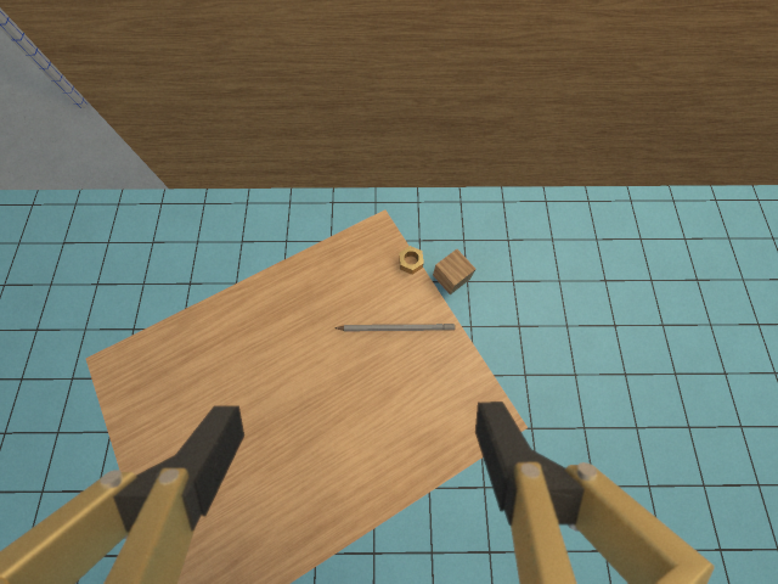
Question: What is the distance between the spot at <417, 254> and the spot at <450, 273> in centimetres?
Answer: 4.7

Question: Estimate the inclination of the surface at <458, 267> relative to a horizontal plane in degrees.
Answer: 0

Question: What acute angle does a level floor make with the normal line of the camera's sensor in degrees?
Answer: 71

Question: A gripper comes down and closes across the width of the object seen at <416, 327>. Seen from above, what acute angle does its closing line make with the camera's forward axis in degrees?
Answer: 1

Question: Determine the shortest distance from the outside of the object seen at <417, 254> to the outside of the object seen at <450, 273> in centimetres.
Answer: 1.4

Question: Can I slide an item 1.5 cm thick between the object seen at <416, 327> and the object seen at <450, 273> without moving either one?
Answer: Yes

